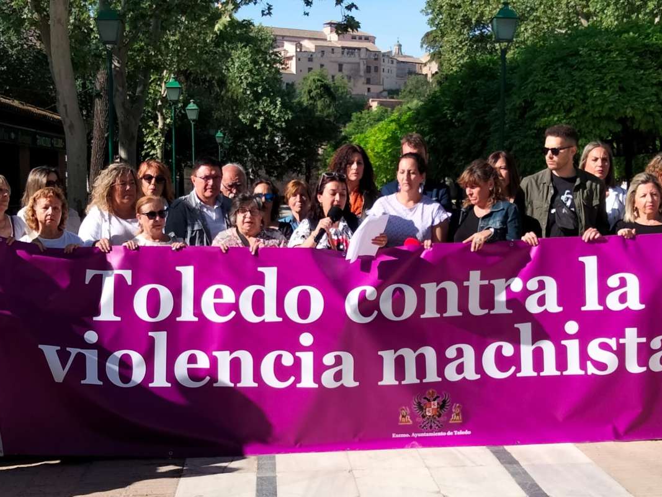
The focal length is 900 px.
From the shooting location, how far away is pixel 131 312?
553cm

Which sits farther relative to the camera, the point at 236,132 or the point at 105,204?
the point at 236,132

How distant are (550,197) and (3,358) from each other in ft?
12.7

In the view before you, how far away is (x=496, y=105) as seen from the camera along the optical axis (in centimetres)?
2801

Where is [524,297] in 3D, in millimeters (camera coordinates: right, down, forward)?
(1220, 307, 5678)

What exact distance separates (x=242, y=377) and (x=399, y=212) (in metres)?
1.56

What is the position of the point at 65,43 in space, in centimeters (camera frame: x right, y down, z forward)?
(-450, -347, 1526)

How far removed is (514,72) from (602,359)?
948 inches

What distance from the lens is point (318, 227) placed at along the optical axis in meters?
5.71

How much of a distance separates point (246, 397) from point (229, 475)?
55 centimetres

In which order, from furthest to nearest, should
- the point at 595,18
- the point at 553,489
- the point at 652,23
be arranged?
the point at 595,18 → the point at 652,23 → the point at 553,489

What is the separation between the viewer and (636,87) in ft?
82.7

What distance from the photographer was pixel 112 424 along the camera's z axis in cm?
551

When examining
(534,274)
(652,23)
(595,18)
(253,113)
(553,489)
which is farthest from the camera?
(253,113)

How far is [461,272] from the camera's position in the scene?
5651 millimetres

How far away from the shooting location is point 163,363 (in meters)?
5.53

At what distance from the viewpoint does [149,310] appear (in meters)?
5.54

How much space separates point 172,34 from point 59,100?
7.84 meters

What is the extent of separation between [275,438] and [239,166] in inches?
101

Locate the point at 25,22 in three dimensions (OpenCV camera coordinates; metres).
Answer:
(-5.81, -4.30, 17.16)

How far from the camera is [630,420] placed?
18.6 feet

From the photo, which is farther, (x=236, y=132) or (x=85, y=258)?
(x=236, y=132)

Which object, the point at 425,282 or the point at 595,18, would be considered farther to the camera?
the point at 595,18
